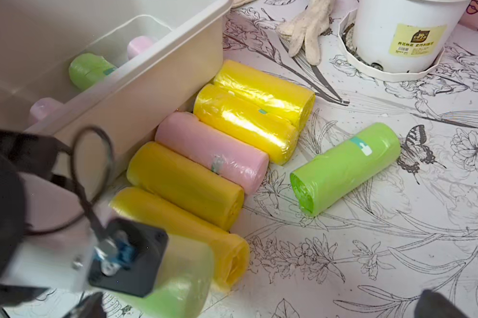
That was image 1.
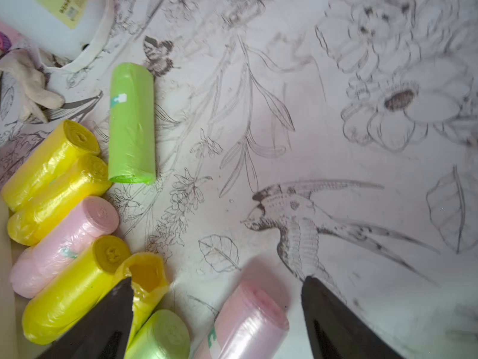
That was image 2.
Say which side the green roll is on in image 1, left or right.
right

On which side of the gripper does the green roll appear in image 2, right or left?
left

